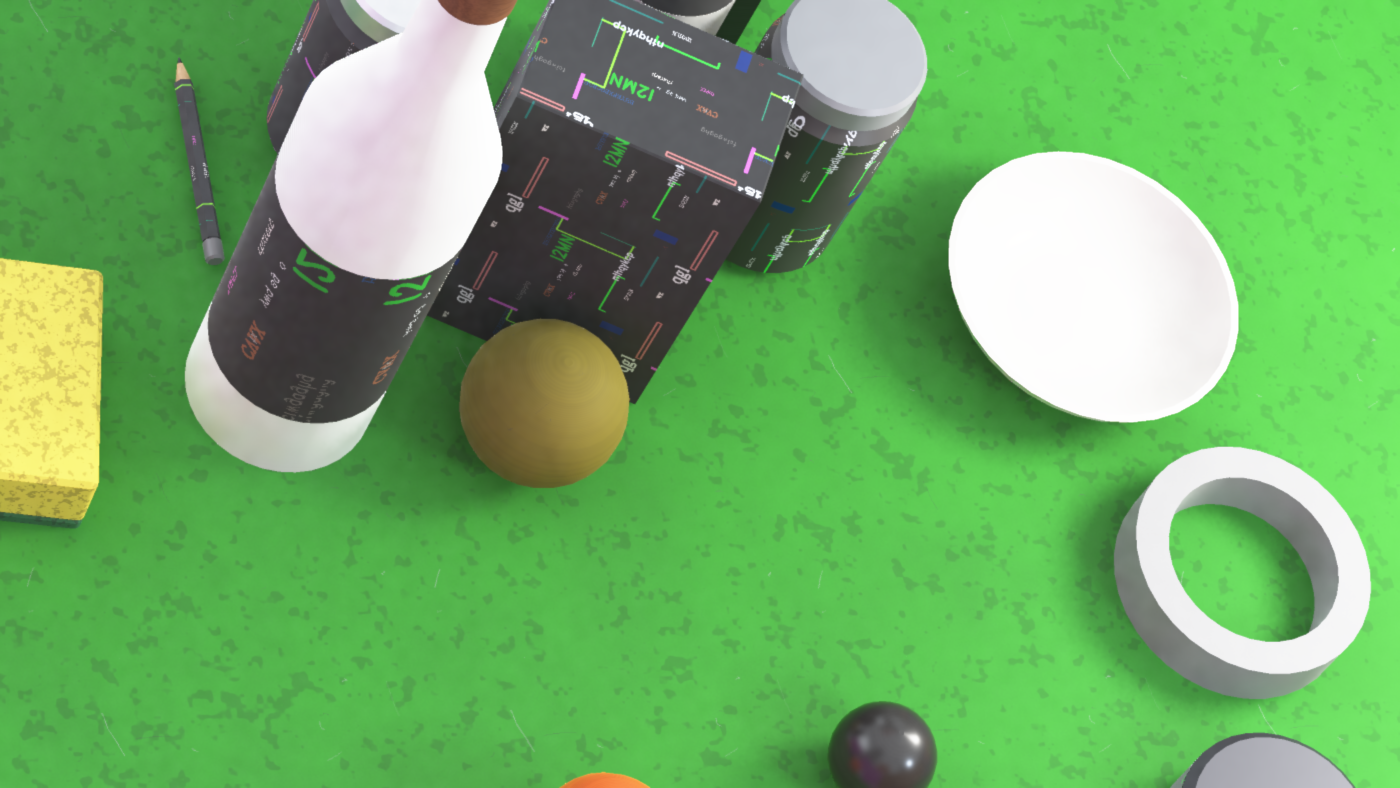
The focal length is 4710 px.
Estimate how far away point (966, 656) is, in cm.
189.6
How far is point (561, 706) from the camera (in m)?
1.826
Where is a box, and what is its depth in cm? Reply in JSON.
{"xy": [618, 179], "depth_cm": 178.7}
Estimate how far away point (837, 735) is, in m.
1.827
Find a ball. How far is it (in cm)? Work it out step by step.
Position in the image: (882, 748)
Opposite edges: (829, 744), (935, 744)
Span in the image = 935 - 829 = 106 px
Actual span: about 4.1 cm
Distance = focal length * actual span / span in the image = 4710 * 4.1 / 106 = 182.2 cm
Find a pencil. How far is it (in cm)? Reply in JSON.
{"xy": [198, 167], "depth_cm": 188.6}
